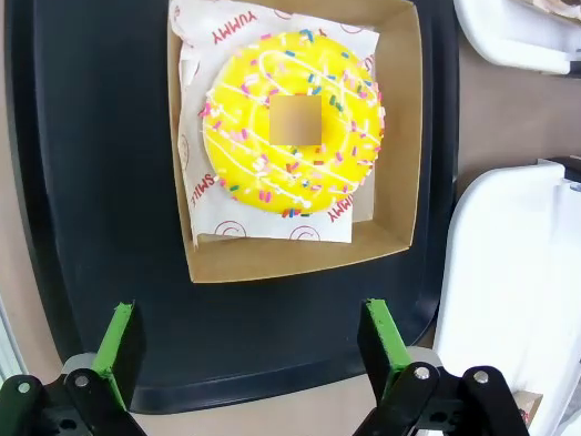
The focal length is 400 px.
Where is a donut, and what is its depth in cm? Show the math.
Location: (288, 181)
Edge pixels: (260, 207), (325, 37)
Apparent size = √((325 - 260)² + (207 - 37)²) = 182 px
Actual size ≈ 8.9 cm
Distance = focal length · actual size / apparent size = 400 · 8.9 / 182 = 19.6 cm
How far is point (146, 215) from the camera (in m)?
0.216
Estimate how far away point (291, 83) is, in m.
0.181
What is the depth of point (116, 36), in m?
0.192
